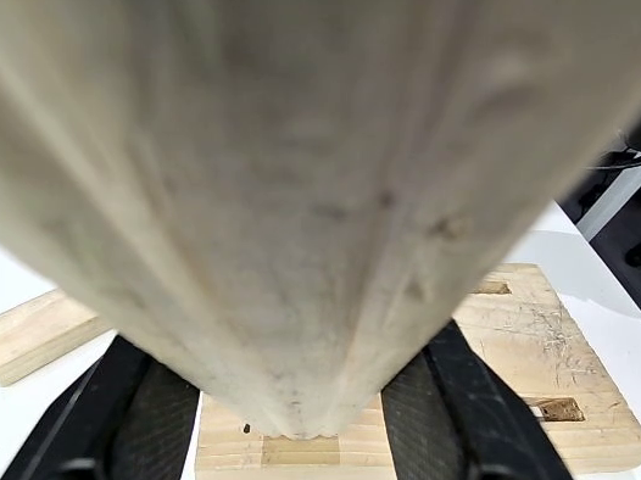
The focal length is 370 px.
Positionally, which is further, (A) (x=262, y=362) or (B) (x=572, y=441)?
(B) (x=572, y=441)

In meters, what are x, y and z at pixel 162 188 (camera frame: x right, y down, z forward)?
(-0.017, -0.005, 0.039)

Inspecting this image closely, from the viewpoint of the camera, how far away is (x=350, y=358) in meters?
0.063

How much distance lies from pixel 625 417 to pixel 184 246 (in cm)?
26.6

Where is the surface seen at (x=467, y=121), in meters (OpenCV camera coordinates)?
(0.014, -0.011, 0.037)

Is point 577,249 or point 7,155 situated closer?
point 7,155

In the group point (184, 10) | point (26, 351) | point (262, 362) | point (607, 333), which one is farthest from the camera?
point (607, 333)

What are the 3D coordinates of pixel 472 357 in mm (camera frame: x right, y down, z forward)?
(26, 20, 65)

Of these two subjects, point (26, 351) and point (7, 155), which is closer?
point (7, 155)

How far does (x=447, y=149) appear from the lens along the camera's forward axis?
3.9cm

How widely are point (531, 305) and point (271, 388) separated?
24.6 centimetres

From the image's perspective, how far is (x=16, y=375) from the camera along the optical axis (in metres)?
0.190

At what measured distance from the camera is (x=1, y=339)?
0.632 feet

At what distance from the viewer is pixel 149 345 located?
6.0cm

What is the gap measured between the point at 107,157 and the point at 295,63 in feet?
0.068

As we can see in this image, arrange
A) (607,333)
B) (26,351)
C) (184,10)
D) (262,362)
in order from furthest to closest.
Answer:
(607,333) > (26,351) > (262,362) > (184,10)

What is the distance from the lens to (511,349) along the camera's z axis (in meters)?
0.234

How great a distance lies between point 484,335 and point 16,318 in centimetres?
28.3

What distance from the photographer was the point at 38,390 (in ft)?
0.623

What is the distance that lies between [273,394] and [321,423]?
0.074 feet

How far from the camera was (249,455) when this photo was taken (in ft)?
0.530

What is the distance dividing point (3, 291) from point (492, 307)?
0.325 metres

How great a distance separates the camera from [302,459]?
16.4 centimetres
